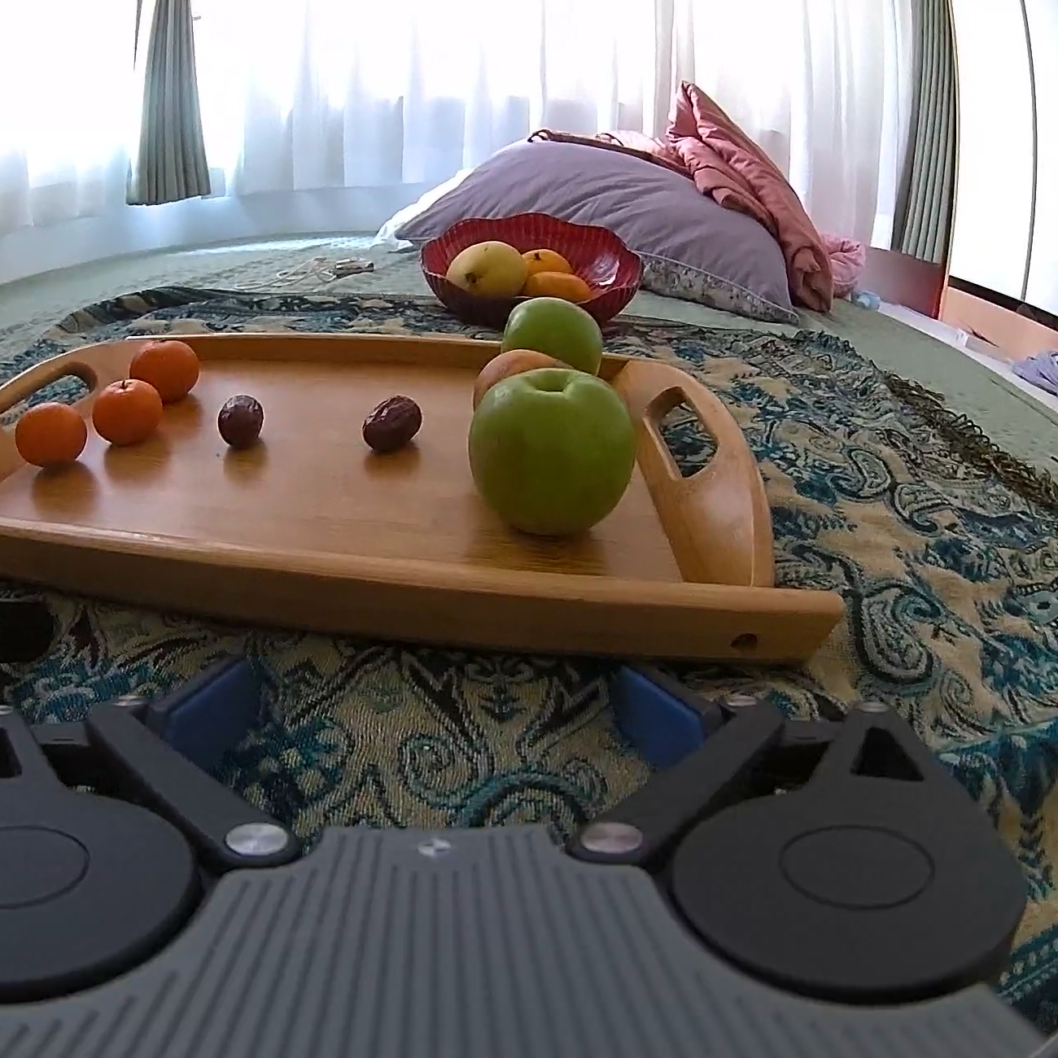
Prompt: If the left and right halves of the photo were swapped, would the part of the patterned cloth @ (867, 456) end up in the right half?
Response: No.

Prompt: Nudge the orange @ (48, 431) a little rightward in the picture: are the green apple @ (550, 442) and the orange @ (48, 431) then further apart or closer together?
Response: Closer together.

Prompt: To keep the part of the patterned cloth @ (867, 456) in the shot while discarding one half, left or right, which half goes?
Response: Left.

